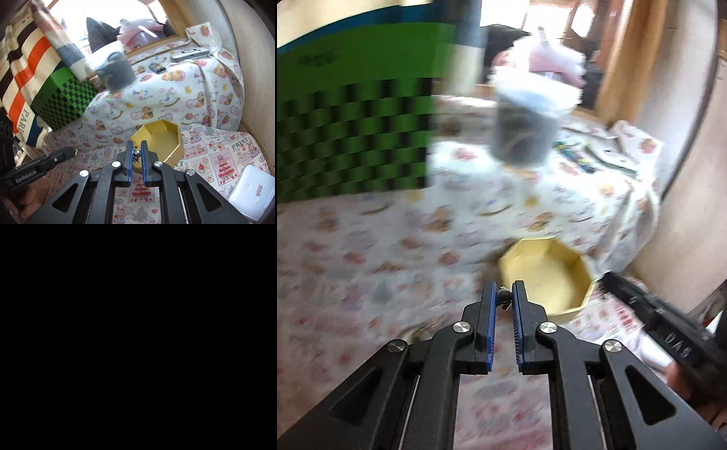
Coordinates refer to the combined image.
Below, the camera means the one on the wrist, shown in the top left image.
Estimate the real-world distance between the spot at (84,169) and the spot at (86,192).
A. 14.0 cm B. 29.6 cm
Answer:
B
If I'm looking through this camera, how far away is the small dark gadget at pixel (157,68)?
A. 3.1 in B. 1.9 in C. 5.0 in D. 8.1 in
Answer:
D
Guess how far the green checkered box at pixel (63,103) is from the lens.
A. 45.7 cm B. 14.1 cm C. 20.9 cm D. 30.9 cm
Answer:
C
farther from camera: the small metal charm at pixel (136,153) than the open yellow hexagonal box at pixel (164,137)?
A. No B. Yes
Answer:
A
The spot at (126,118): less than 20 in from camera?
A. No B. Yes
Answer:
B
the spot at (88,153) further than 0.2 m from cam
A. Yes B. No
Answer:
A
